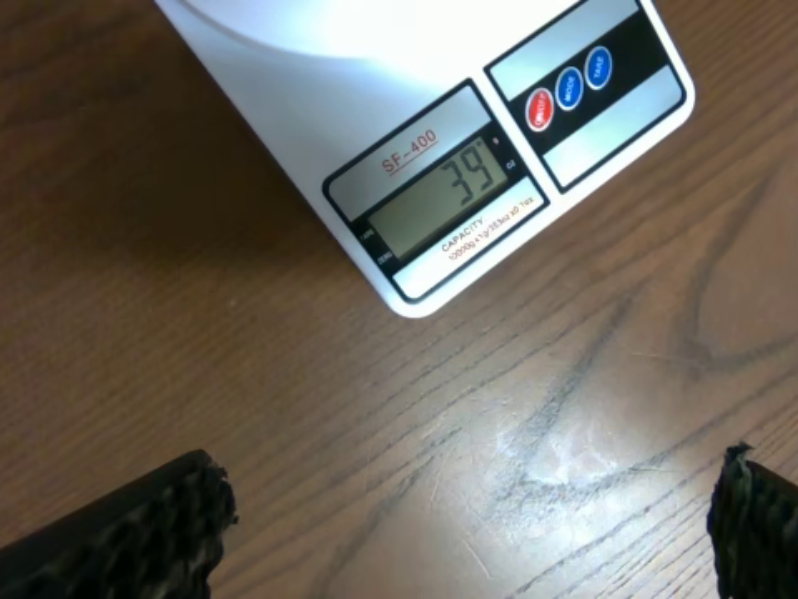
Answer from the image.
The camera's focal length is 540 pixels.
[INFO] gripper tip distance to the scale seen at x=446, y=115: 14.2 centimetres
